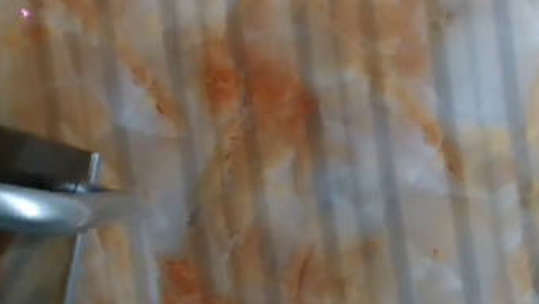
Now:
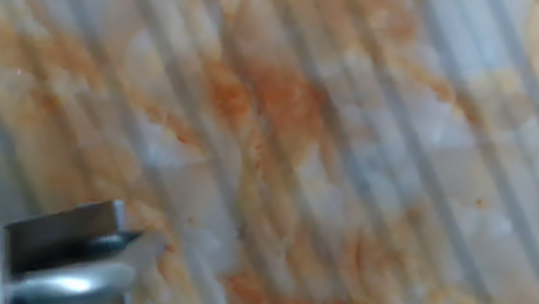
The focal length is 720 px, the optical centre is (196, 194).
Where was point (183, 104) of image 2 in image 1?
[171, 73]
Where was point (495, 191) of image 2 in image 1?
[455, 246]
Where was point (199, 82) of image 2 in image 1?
[193, 55]
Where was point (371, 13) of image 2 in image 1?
[384, 37]
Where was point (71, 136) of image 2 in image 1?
[49, 73]
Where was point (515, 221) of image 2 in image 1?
[467, 282]
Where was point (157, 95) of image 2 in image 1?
[148, 56]
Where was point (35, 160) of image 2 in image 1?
[7, 87]
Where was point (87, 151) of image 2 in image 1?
[61, 92]
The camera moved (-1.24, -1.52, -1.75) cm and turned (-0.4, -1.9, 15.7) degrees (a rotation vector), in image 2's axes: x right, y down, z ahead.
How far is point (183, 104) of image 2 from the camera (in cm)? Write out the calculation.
Same point in image 1: (171, 73)
Lens distortion: small
Without the rotation = (171, 73) rotated by (0.4, 1.9, -15.7) degrees = (162, 76)
Disparity in y = 76 - 104 = -28 px
Pixels from centre = 76 - 194 = -118 px
Depth = (focal length × move down - pixels from centre × move ahead) / disparity = (720 × (-1.52) - (-118) × (-1.75)) / (-28) = (-1094.4 - 206.5) / (-28) = -1300.9 / (-28) = 46.5 cm
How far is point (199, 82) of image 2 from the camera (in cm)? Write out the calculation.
Same point in image 1: (193, 55)
Lens distortion: small
Without the rotation = (193, 55) rotated by (0.4, 1.9, -15.7) degrees = (178, 53)
Disparity in y = 53 - 82 = -29 px
Pixels from centre = 53 - 194 = -141 px
Depth = (focal length × move down - pixels from centre × move ahead) / disparity = (720 × (-1.52) - (-141) × (-1.75)) / (-29) = (-1094.4 - 246.75) / (-29) = -1341.15 / (-29) = 46.2 cm
